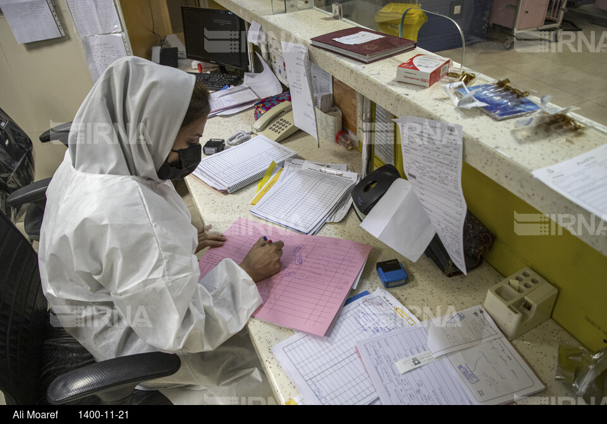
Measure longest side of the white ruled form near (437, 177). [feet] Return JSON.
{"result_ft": 1.0}
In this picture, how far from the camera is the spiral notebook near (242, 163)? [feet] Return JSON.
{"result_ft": 4.8}
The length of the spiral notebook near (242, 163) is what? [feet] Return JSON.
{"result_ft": 1.0}
